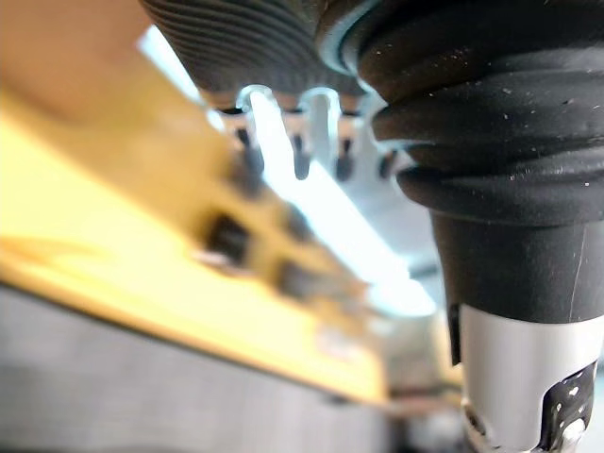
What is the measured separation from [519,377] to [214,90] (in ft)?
0.503

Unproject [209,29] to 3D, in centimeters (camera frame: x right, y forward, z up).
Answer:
(-2.9, 8.4, 6.0)

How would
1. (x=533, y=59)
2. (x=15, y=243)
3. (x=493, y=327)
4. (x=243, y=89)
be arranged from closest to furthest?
(x=533, y=59)
(x=493, y=327)
(x=243, y=89)
(x=15, y=243)

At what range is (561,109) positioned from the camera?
48 millimetres

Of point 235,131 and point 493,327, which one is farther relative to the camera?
point 235,131

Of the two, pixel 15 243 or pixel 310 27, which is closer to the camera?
pixel 310 27

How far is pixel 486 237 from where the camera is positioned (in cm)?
6.6

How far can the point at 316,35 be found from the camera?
6.8 cm

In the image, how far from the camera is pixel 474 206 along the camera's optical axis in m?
0.061

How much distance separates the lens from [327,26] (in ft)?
0.204

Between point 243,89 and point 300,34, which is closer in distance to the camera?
point 300,34

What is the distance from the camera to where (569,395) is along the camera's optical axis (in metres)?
0.078

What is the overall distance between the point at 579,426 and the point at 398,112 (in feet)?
0.346

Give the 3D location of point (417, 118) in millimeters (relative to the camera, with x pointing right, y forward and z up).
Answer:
(23, 61, 25)

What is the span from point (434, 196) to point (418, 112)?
0.065 ft

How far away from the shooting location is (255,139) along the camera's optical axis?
0.189 m

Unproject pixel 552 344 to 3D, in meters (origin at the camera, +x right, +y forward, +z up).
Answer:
(0.056, 0.066, -0.025)

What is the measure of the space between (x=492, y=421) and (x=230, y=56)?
5.56 inches

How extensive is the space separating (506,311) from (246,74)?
10.7 cm

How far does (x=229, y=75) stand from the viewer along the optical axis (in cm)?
11.0

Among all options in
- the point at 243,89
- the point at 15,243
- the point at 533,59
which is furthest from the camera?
the point at 15,243

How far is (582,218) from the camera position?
0.177ft
